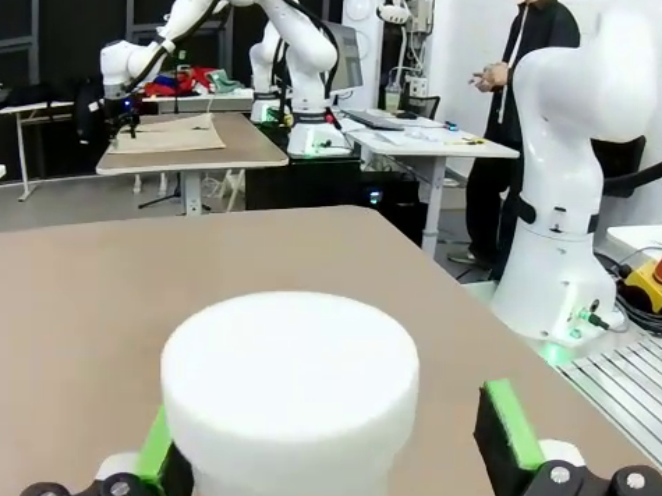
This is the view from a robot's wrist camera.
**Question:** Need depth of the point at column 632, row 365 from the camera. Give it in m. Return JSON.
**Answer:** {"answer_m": 0.60}

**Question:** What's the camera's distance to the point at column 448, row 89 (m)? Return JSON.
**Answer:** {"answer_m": 4.18}

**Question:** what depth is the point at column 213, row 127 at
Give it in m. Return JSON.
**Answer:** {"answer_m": 2.03}

